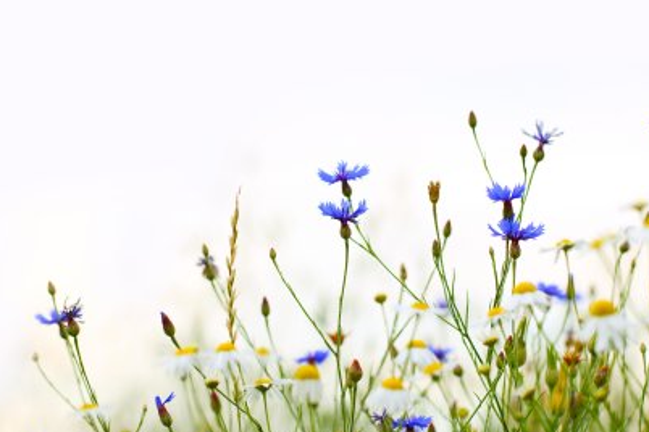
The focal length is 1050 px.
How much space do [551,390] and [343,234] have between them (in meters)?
0.65

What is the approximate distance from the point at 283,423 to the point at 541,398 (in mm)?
1438

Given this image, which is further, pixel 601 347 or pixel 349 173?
pixel 349 173

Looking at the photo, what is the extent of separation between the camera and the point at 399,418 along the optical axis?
2.54m

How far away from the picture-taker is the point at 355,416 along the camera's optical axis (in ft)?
9.08

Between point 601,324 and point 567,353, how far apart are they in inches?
10.7

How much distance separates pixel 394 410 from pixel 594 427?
667mm

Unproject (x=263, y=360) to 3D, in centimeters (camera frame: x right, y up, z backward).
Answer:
(-16, -37, -270)

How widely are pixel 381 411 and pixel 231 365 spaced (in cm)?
38

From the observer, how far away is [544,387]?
320cm

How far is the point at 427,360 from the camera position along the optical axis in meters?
2.85

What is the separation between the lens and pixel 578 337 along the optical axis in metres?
2.60

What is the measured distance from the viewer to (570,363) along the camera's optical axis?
2374 millimetres

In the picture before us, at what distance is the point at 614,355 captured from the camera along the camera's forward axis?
2493 mm

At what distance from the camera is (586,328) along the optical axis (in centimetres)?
222

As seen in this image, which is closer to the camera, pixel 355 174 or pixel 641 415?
pixel 641 415

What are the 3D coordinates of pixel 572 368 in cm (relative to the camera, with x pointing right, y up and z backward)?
(57, -35, -238)

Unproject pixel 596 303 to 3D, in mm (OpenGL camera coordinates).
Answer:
(585, -189, -2243)

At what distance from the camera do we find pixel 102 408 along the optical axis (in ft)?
8.51

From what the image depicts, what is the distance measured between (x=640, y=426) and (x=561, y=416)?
409 millimetres
